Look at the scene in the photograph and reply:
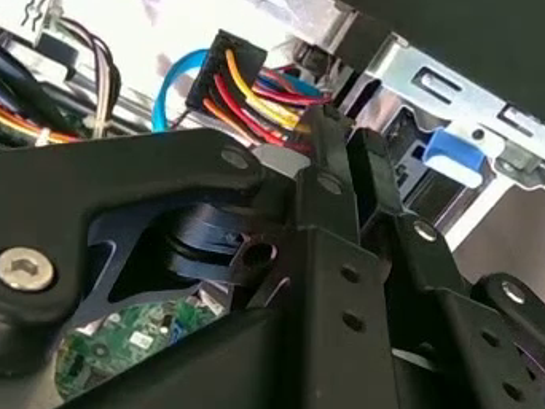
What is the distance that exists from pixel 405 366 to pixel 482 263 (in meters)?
0.21

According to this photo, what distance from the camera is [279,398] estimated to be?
0.244ft

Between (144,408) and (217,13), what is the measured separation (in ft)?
0.89

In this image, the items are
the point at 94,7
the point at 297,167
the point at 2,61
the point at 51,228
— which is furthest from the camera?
the point at 94,7

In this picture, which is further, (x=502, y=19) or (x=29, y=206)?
(x=502, y=19)

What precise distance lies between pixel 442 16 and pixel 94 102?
0.24 meters

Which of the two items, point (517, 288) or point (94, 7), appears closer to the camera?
point (517, 288)

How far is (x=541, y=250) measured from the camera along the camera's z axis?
0.768ft

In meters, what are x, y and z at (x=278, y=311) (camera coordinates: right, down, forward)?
(0.001, 0.015, 0.091)

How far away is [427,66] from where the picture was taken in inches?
5.83

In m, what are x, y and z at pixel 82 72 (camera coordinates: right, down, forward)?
(-0.099, -0.069, 0.331)

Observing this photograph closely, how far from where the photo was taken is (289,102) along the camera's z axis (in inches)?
8.18

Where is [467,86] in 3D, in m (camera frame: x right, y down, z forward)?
(0.047, -0.028, 0.150)

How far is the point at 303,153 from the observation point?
0.471 feet

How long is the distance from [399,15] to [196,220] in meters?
0.07

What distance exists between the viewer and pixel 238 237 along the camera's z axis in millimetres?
114

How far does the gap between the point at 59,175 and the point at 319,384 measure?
0.05 metres

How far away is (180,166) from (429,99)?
7.5 centimetres

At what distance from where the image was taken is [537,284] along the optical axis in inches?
8.67

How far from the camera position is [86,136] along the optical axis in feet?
0.89

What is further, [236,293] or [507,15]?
[507,15]

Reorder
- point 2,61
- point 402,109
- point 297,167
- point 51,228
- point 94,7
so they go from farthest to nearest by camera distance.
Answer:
1. point 94,7
2. point 2,61
3. point 402,109
4. point 297,167
5. point 51,228

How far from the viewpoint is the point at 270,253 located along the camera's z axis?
0.367 ft
